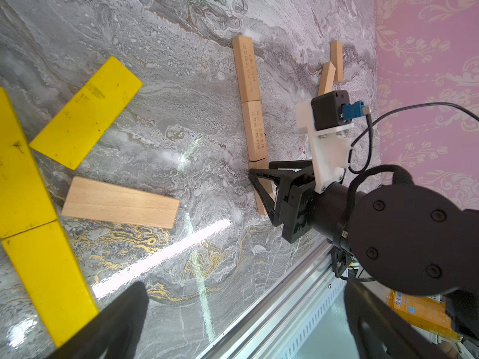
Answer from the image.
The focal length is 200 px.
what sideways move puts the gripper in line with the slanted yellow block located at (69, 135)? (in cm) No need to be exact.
13 left
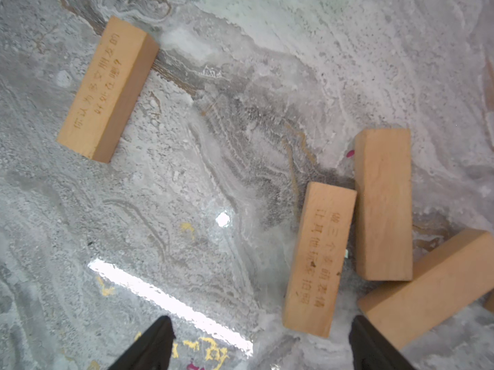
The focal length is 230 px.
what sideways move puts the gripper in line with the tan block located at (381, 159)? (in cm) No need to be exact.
6 right
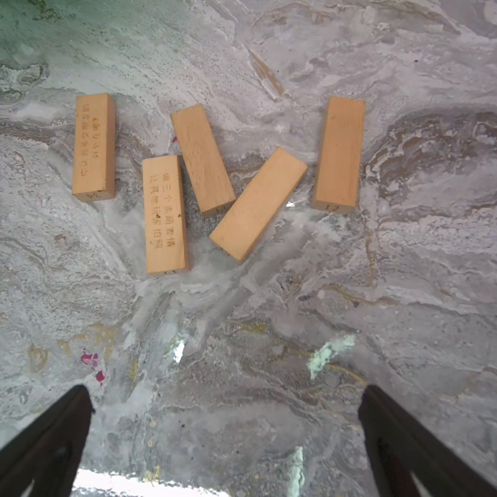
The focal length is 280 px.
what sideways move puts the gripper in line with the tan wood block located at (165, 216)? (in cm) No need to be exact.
4 left
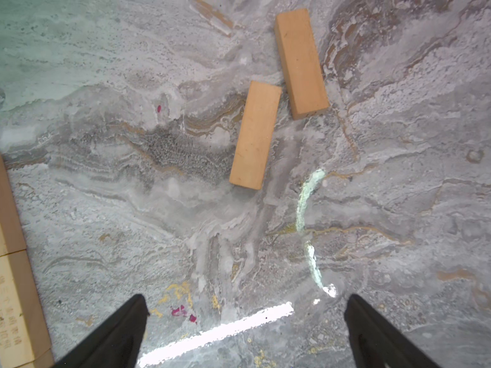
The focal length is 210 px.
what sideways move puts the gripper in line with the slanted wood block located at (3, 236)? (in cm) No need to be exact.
18 left
